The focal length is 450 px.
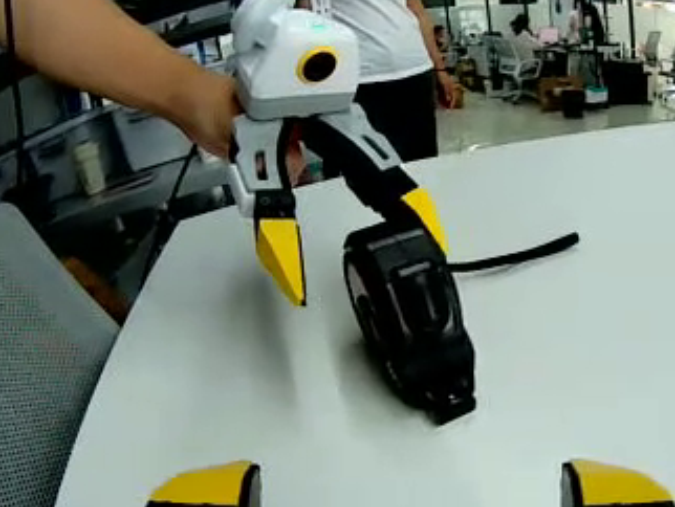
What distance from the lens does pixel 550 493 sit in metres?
0.154

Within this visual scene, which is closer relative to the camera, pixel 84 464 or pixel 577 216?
pixel 84 464

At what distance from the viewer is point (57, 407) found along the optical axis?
27.6 cm

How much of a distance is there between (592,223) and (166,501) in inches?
15.64

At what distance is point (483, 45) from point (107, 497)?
5735mm

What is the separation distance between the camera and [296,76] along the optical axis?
0.262m

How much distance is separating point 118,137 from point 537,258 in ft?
4.306

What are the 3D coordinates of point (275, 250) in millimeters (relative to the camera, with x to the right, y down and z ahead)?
(-38, -2, 268)

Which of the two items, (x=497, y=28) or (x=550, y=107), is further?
(x=497, y=28)

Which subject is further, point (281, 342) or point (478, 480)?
point (281, 342)

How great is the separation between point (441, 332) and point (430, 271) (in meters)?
0.030

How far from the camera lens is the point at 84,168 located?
3.786 ft

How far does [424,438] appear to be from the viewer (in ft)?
0.666

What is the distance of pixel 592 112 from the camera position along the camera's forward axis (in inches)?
143.53

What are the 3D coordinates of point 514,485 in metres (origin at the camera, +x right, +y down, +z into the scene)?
(0.074, 0.103, 0.164)

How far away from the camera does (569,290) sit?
28.1 centimetres

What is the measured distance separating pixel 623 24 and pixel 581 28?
35.24 inches

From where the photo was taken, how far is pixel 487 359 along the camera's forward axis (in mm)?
241

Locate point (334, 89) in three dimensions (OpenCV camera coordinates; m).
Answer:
(-0.005, -0.108, 0.278)

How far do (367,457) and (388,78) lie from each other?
1.232 metres

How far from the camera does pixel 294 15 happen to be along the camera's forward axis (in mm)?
254

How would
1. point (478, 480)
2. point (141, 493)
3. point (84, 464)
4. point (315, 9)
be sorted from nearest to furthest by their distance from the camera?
point (478, 480), point (141, 493), point (84, 464), point (315, 9)

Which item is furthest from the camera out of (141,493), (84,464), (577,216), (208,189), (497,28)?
(497,28)
